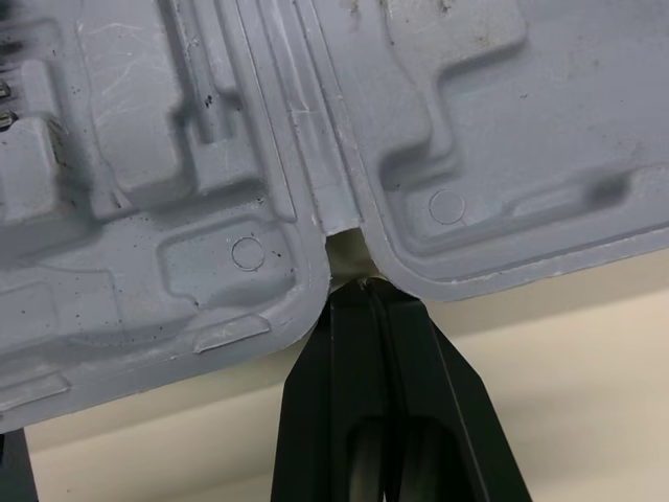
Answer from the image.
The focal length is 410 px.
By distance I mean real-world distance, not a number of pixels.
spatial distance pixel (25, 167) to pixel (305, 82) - 6.8cm
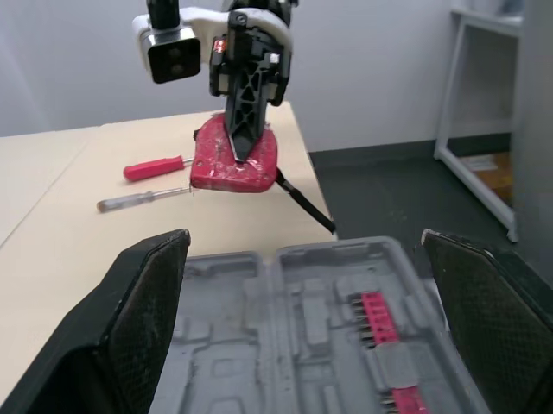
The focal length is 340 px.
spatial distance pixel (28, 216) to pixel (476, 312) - 53.3cm
